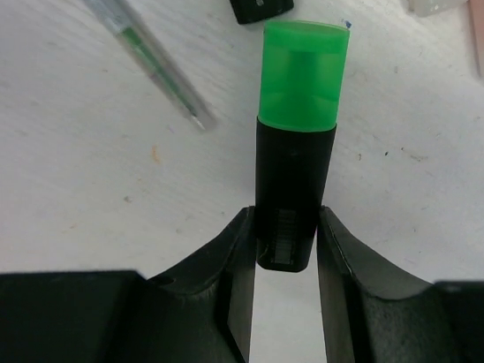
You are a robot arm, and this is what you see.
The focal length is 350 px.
what depth is the green cap at
(in inches)
Answer: 4.2 inches
What's the actual width across the green cap, in inches?
Answer: 1.0 inches
